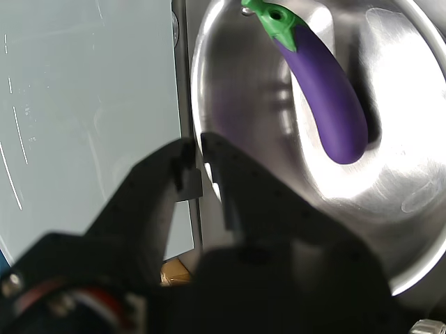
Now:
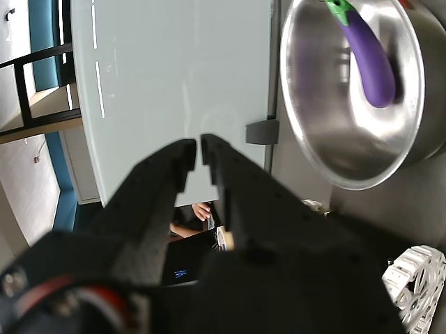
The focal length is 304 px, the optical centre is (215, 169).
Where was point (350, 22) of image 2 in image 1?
[299, 45]
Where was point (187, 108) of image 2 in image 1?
[90, 177]
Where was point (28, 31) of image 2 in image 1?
out of view
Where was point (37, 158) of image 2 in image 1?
out of view
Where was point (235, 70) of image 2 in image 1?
[138, 120]
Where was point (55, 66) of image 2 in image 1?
out of view
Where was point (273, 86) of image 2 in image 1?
[187, 130]
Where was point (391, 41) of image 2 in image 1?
[352, 59]
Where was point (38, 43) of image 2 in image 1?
out of view
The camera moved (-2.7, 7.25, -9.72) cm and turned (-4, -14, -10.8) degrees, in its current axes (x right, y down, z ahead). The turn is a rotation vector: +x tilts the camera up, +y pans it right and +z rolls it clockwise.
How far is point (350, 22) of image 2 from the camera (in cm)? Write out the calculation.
Same point in image 1: (299, 45)
Lens distortion: too large to triangulate
Depth by eye ≈ 25.1 cm
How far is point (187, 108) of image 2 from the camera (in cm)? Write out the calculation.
Same point in image 1: (90, 177)
Lens distortion: too large to triangulate
Depth by eye ≈ 56.8 cm
